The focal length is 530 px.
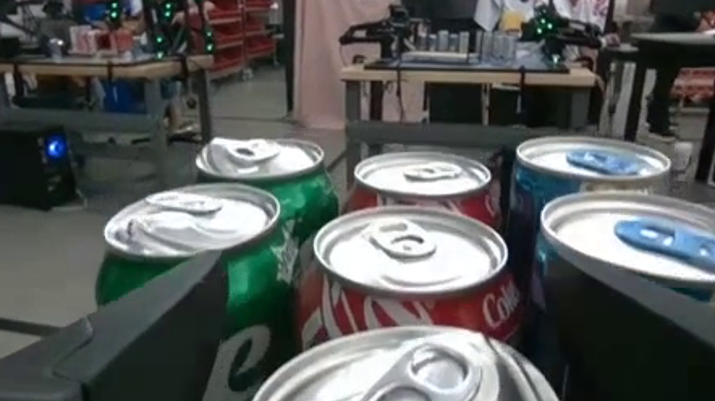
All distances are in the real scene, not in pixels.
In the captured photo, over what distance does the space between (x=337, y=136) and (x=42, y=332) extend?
2802mm

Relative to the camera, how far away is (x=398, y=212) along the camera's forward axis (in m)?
0.171

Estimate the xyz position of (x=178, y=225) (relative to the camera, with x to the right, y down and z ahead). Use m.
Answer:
(-0.053, 0.007, 0.156)

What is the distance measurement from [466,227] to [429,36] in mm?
2830

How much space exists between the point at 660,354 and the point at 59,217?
10.656 feet

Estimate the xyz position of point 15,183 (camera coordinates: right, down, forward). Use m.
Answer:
(-1.970, -0.098, 2.968)

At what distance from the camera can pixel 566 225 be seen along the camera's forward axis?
0.447ft

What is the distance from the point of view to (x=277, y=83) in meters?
5.927

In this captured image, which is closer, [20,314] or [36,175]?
[20,314]

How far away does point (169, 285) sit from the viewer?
87 mm

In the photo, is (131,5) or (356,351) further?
(131,5)

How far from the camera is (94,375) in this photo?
6.0 centimetres

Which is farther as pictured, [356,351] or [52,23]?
[52,23]

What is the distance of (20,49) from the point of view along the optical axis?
3.289m

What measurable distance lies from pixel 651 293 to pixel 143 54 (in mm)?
3478

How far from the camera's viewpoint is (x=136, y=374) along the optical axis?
69 millimetres

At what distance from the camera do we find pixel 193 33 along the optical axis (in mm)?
3498
